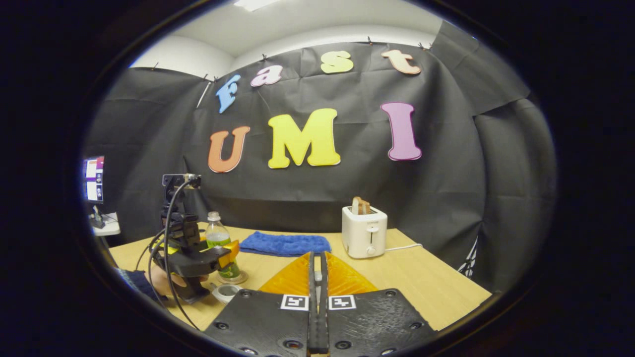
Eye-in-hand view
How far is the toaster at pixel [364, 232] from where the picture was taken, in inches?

It's 16.7 in away.

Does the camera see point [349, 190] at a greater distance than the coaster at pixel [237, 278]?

Yes.

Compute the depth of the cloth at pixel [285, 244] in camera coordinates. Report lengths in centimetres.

Estimated at 54.6 cm.

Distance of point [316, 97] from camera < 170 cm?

Yes.

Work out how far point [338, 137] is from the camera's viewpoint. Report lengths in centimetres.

It's about 67.4 cm away.

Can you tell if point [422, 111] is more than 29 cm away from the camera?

Yes.

